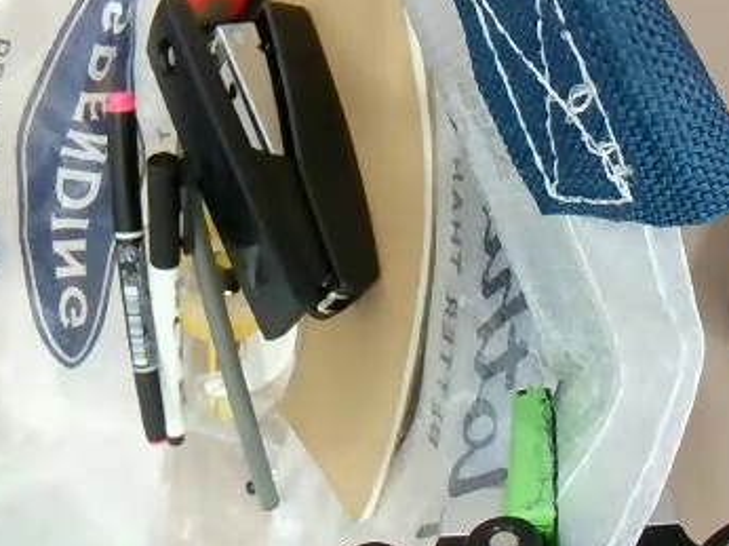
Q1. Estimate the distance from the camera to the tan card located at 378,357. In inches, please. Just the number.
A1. 7.3

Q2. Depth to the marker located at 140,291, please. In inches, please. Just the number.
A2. 8.3

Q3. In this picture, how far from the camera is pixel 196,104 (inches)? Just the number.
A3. 7.5

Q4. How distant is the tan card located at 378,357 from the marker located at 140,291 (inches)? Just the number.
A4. 2.9

